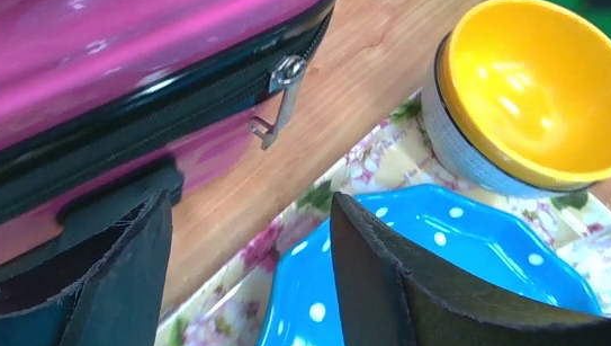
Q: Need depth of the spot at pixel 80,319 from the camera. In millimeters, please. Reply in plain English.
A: Approximately 70mm.
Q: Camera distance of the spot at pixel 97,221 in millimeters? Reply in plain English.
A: Close to 161mm.
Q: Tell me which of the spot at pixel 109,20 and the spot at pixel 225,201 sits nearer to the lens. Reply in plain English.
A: The spot at pixel 109,20 is the nearer one.
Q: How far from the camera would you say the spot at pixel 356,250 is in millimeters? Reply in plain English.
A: That's 115mm.
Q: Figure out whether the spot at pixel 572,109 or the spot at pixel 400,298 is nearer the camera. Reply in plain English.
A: The spot at pixel 400,298 is in front.
